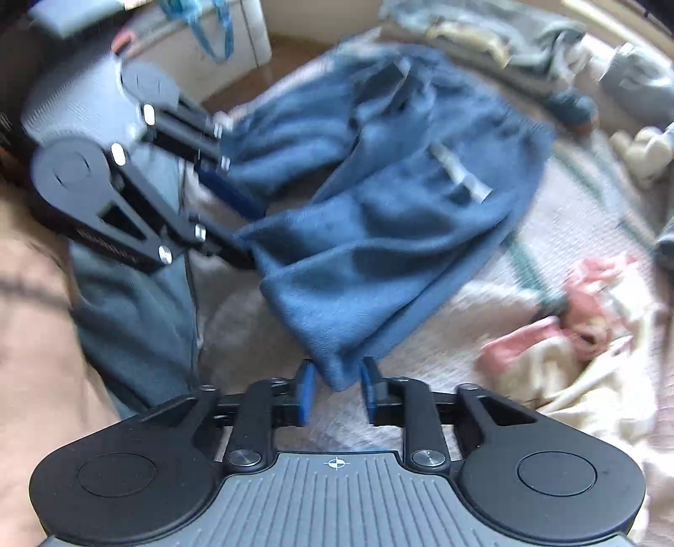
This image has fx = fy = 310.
How far from the camera would you say the spot at pixel (80, 202) is? Reply in plain English.
Answer:
9.2 cm or so.
How much distance separates the camera from the spot at pixel (389, 479)? Reply in plain English.
Answer:
The camera is 5.0 cm from the spot at pixel (389, 479).
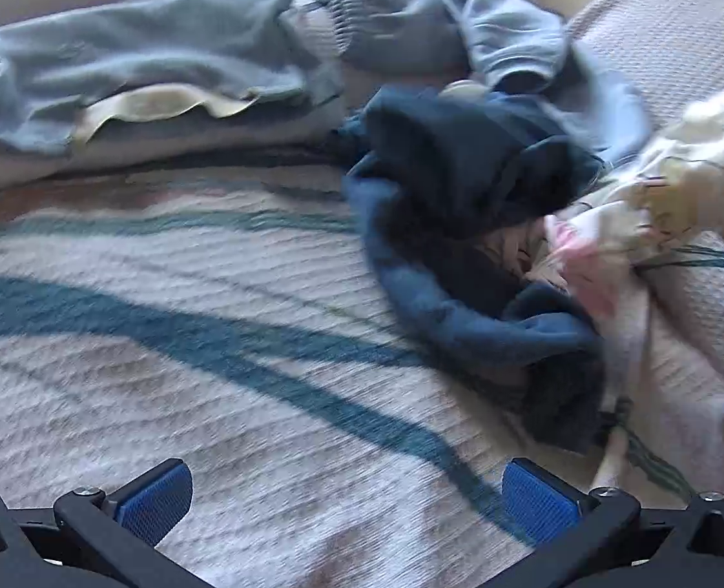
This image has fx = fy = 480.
How far from the camera would you say the spot at pixel (354, 14) is? Reply in plain English.
Answer:
43.9 cm or so.
How much distance separates the camera from the spot at pixel (102, 249)? Reply in plain English.
Answer:
The camera is 25.1 cm from the spot at pixel (102, 249).
